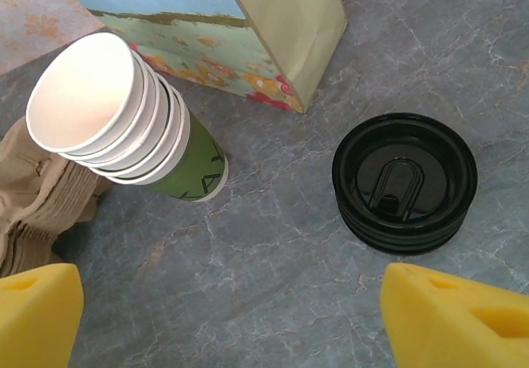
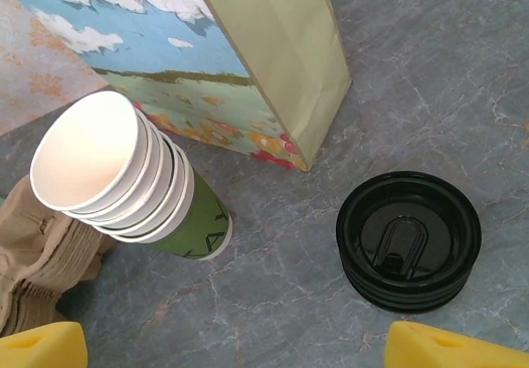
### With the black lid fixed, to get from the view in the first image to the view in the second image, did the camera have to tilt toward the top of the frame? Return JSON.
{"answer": "yes"}

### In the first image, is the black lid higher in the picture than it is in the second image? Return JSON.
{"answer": "yes"}

